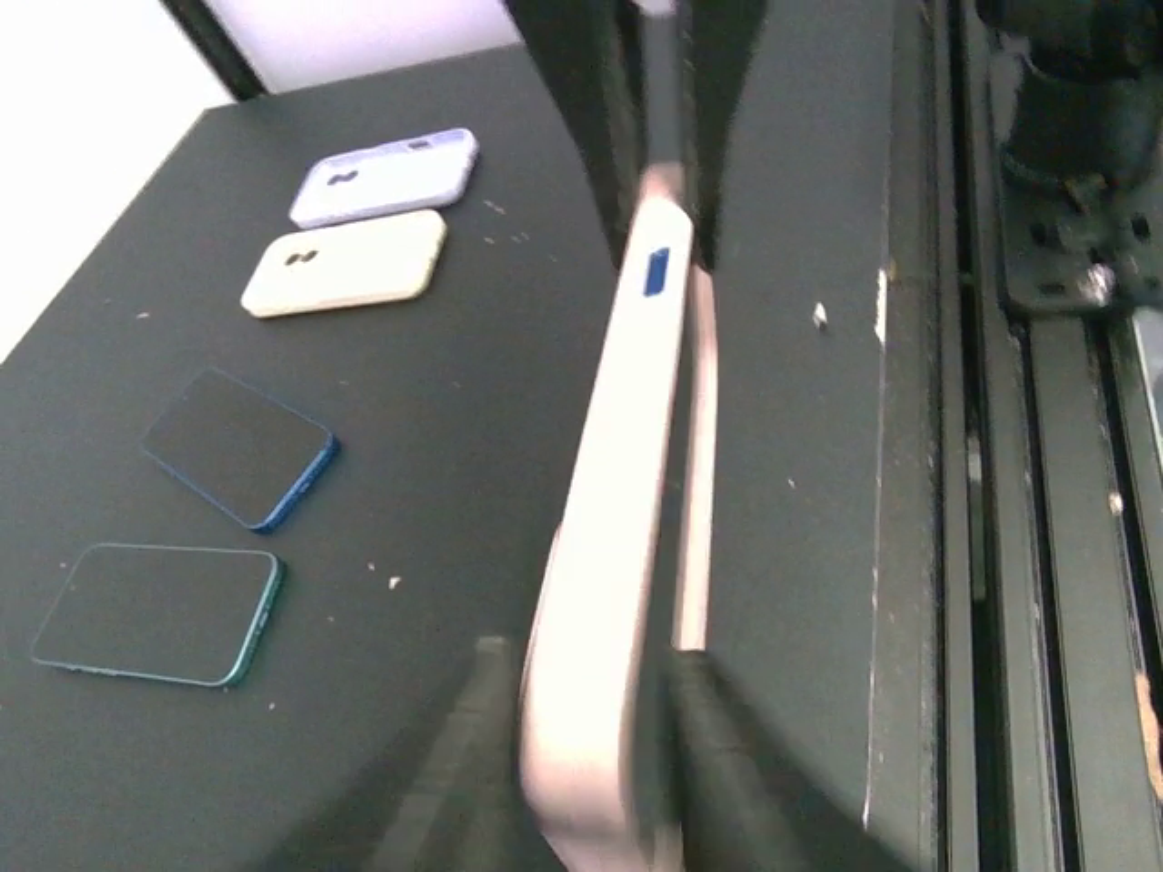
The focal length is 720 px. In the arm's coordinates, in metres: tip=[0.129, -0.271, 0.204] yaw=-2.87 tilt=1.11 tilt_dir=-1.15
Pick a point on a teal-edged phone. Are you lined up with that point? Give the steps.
Teal-edged phone: at (157, 613)
Spot straight below the gripper: (588, 687)
Gap right in the picture ≈ -0.300 m
Gap up in the picture ≈ 0.123 m
Picture right, in the arm's axes = (cos(yaw), sin(yaw)) = (cos(-2.87), sin(-2.87)) = (-0.963, -0.268)
Picture up, in the arm's axes = (-sin(yaw), cos(yaw)) = (0.268, -0.963)
Move = gap right × picture right + gap up × picture up = -0.300 × (-0.963, -0.268) + 0.123 × (0.268, -0.963) = (0.322, -0.038) m
Goal = tip + move = (0.129, -0.271) + (0.322, -0.038) = (0.451, -0.309) m
Distance to move = √(0.322² + (-0.038)²) = 0.324 m
Lined up (within 0.02 m)? 0.324 ≥ 0.02, so no
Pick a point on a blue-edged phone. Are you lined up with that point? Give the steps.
Blue-edged phone: at (242, 449)
Spot straight below the gripper: (588, 687)
Gap right in the picture ≈ -0.275 m
Gap up in the picture ≈ 0.223 m
Picture right, in the arm's axes = (cos(yaw), sin(yaw)) = (cos(-2.87), sin(-2.87)) = (-0.963, -0.268)
Picture up, in the arm's axes = (-sin(yaw), cos(yaw)) = (0.268, -0.963)
Move = gap right × picture right + gap up × picture up = -0.275 × (-0.963, -0.268) + 0.223 × (0.268, -0.963) = (0.325, -0.141) m
Goal = tip + move = (0.129, -0.271) + (0.325, -0.141) = (0.454, -0.412) m
Distance to move = √(0.325² + (-0.141)²) = 0.354 m
Lined up (within 0.02 m)? 0.354 ≥ 0.02, so no
